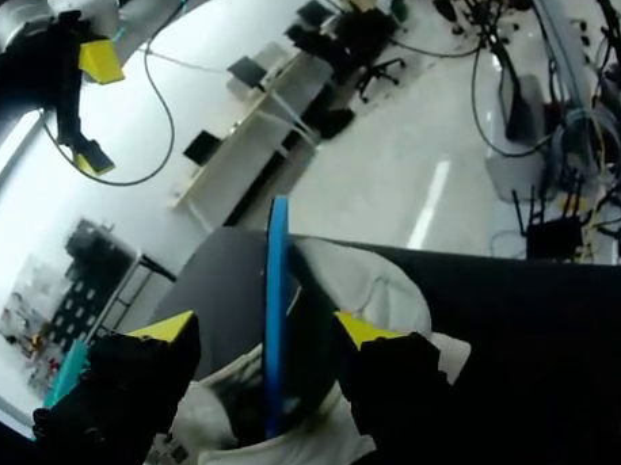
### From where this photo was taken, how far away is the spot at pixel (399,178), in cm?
160.9 centimeters.

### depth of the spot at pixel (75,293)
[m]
1.883 meters.

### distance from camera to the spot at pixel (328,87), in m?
3.574 meters.

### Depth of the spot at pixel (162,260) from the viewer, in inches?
103.1 inches.

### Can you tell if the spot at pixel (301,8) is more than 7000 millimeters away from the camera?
No.

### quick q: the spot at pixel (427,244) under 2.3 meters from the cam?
Yes.

